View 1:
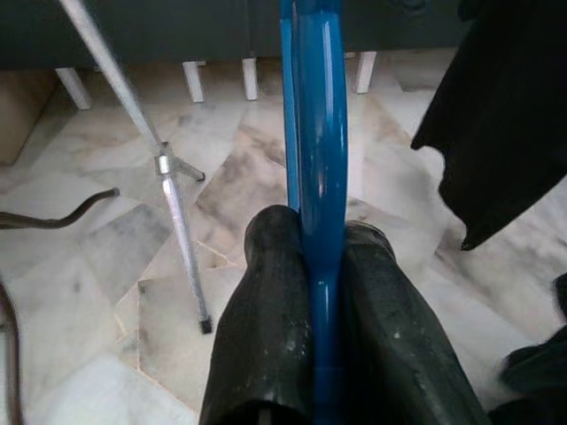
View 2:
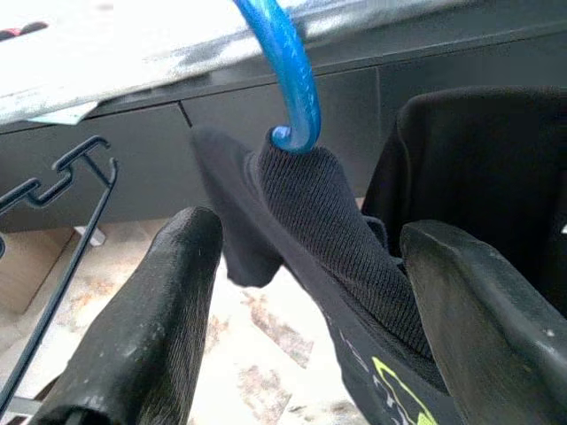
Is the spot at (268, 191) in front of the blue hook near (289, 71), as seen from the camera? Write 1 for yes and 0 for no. 0
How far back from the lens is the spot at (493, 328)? Looks like 6.2 cm.
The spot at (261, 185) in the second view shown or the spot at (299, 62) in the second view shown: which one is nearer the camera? The spot at (299, 62) in the second view shown, by the look of it.
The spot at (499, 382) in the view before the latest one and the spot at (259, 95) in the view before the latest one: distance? Best guess: 108.2 cm.
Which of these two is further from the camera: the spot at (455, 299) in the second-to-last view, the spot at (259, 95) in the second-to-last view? The spot at (259, 95) in the second-to-last view lies farther out.
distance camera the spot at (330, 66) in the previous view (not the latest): The spot at (330, 66) in the previous view (not the latest) sits about 6.8 cm away.
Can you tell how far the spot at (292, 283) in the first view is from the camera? Somewhere near 6.6 cm.
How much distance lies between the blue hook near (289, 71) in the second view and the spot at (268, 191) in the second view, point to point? Straight line: 3.2 cm.
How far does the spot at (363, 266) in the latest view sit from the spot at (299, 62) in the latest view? I'd say 5.2 cm.
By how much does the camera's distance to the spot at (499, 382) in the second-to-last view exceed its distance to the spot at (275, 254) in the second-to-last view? About 65.5 cm further away.
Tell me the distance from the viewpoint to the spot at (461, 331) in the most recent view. I'd estimate 7.1 cm.
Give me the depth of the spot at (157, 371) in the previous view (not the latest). The depth is 72.4 cm.
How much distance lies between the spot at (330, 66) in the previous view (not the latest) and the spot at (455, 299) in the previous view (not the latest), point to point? Around 88.1 cm, point to point.
